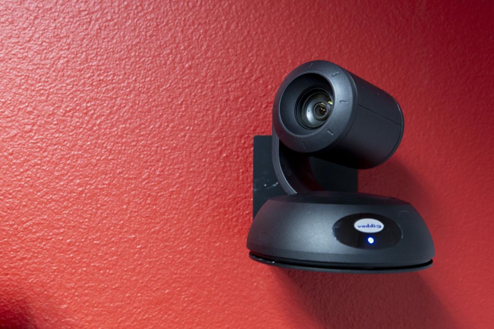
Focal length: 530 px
Along its longest axis, how long is the lens barrel (mm)? Tell me briefly.
My estimate is 128 millimetres.
please estimate depth for the camera housing
Measure in mm. Tell me briefly.
Estimated at 467 millimetres.
I'm curious how wide the lens barrel is. Measure in mm. Tell me briefly.
Best guess: 87 millimetres.
